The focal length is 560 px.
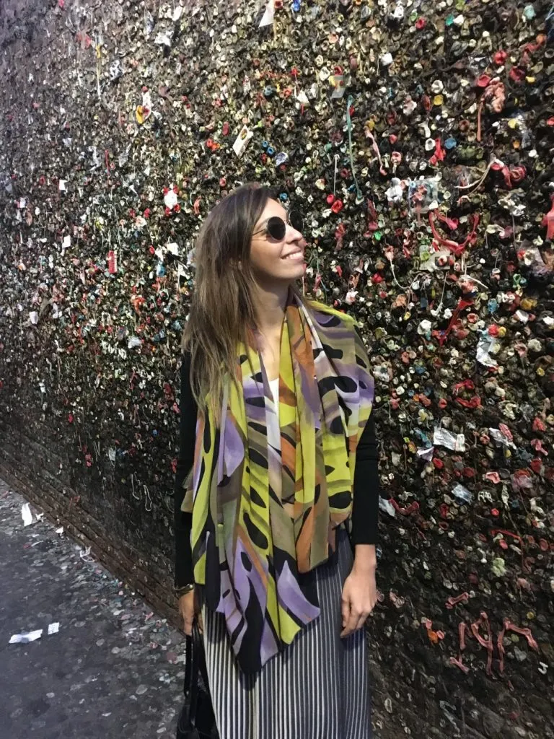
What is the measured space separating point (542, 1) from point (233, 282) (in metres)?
1.00

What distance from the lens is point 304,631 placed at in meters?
1.44

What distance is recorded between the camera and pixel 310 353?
146 centimetres

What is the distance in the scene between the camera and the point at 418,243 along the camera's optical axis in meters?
1.73

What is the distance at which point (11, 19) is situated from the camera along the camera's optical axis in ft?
13.6

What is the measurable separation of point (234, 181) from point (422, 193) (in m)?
0.97

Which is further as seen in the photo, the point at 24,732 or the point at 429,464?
the point at 24,732

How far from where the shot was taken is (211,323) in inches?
59.8

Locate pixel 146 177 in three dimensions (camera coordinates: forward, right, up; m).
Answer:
(2.94, -0.68, 1.00)

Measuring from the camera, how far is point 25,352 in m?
4.89

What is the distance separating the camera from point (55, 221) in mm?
3996

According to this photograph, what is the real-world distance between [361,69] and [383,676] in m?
2.11

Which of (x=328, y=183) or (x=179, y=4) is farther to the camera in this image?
(x=179, y=4)

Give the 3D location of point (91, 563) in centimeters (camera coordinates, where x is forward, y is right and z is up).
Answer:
(398, -131, -137)

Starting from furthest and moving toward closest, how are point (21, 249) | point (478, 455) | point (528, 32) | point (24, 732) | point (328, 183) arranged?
point (21, 249) → point (24, 732) → point (328, 183) → point (478, 455) → point (528, 32)

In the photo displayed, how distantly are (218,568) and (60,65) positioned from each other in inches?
138

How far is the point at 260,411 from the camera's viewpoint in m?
1.42

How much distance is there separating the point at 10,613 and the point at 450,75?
362 cm

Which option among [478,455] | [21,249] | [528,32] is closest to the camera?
[528,32]

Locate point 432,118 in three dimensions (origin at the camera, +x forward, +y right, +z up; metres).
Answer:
(1.62, 0.45, 0.72)

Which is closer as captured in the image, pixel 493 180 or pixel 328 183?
pixel 493 180

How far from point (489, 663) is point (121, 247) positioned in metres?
2.69

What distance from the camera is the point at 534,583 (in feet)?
5.18
